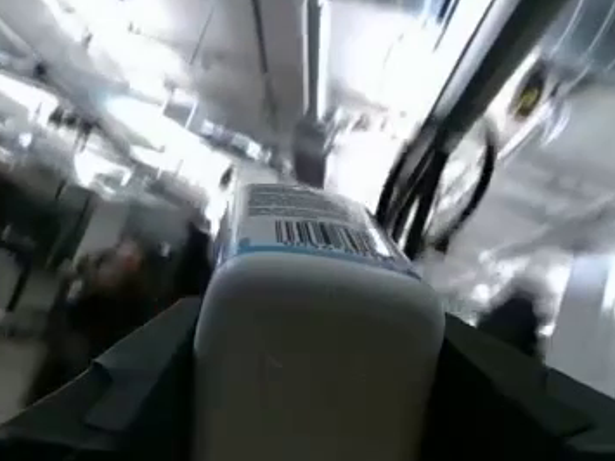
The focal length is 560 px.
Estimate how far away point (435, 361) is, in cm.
8.2
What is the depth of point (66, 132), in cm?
494.7
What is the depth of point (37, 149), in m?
4.862
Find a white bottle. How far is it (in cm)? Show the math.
Position in the image: (317, 337)
Opposite edges: (195, 345), (426, 397)
Size in the image = sqrt((426 - 195)**2 + (397 - 345)**2) = 237 px
True size ~ 3.4 cm
Distance = focal length * true size / size in the image = 560 * 3.4 / 237 = 8.0 cm
